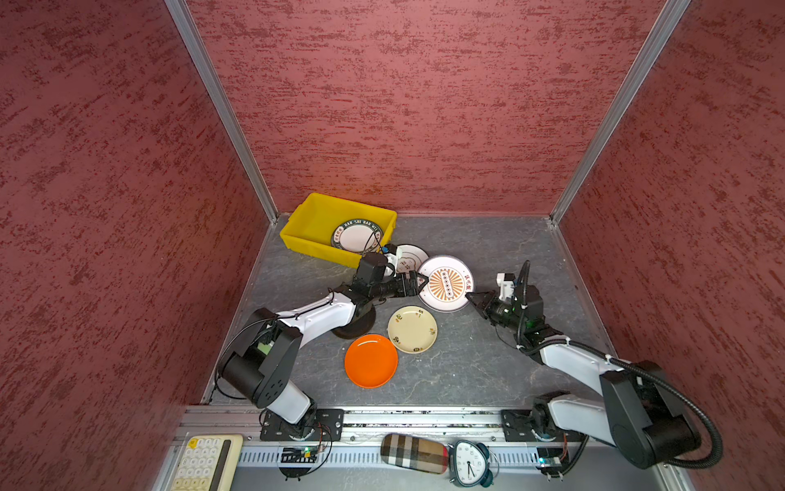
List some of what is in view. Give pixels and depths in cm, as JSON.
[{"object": "cream yellow plate", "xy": [412, 329], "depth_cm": 91.7}, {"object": "plaid glasses case", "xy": [404, 451], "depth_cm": 68.5}, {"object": "teal alarm clock", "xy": [472, 463], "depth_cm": 66.9}, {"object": "cream calculator", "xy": [208, 462], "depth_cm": 68.1}]
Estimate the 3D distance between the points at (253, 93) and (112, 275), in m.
0.621
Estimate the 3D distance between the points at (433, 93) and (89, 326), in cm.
95.6
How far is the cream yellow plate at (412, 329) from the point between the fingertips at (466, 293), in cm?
20.0
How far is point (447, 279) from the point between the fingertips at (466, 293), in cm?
7.1
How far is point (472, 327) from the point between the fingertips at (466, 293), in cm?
12.9
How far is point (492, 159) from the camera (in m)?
1.074
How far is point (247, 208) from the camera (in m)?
1.086
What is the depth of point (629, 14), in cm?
75.5
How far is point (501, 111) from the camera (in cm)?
93.6
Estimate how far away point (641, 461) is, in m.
0.423
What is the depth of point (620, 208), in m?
0.932
